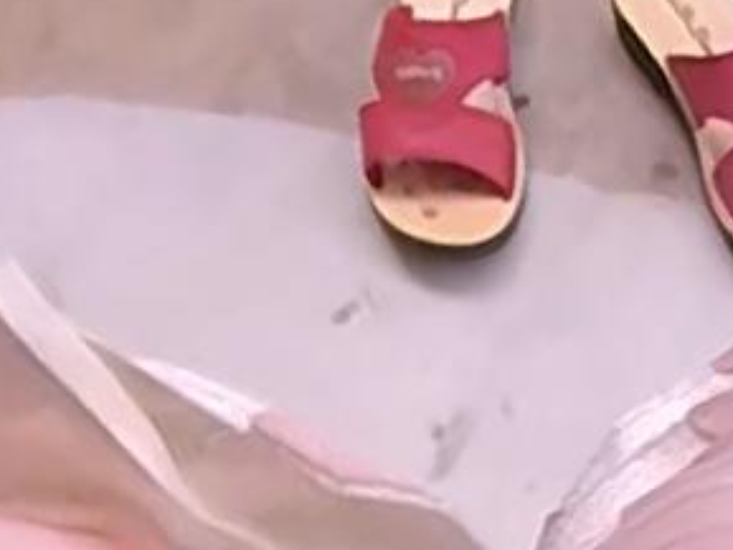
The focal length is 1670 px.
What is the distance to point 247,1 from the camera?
1.04 meters

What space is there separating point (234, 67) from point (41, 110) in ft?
0.37

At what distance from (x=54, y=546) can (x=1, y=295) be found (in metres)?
0.07

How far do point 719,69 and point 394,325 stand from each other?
0.22 meters

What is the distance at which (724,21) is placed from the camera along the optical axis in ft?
3.04

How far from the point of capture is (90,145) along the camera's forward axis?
999 millimetres

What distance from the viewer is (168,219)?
96.7cm

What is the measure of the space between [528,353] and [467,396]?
0.04 meters

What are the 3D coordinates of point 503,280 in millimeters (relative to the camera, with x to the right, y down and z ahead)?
(74, 3, 906)

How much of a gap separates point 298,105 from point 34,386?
2.098ft

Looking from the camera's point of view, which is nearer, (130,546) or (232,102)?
(130,546)

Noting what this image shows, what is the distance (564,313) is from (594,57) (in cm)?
17.2

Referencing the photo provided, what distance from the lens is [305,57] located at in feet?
3.31

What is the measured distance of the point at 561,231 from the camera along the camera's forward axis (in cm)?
91.4

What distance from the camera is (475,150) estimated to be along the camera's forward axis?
0.89m

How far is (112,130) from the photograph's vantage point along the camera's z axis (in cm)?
100.1

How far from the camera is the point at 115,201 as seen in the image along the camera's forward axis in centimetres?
97.9

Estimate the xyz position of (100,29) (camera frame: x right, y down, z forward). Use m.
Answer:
(-0.159, -0.149, 1.054)

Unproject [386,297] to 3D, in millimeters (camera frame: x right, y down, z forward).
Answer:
(12, 13, 916)
